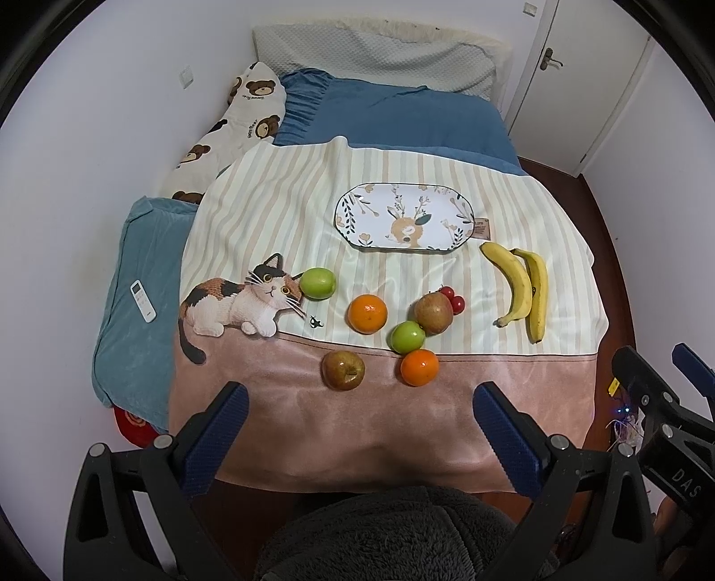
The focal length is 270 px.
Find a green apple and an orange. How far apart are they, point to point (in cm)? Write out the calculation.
Green apple: at (407, 336), depth ≈ 41.7 cm
Orange: at (419, 368), depth ≈ 39.6 cm
Difference across the image ≈ 4.8 cm
Depth difference = 41.7 − 39.6 = 2.1 cm
Straight-line distance = √(difference across the image² + depth difference²) = √(4.8² + 2.1²) = 5.2 cm
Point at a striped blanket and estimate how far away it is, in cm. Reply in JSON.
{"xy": [402, 165], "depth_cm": 55.2}
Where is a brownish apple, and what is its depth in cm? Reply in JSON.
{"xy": [343, 370], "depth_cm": 38.9}
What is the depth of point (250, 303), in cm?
42.9
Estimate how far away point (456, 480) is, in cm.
35.3
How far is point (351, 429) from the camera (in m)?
0.377
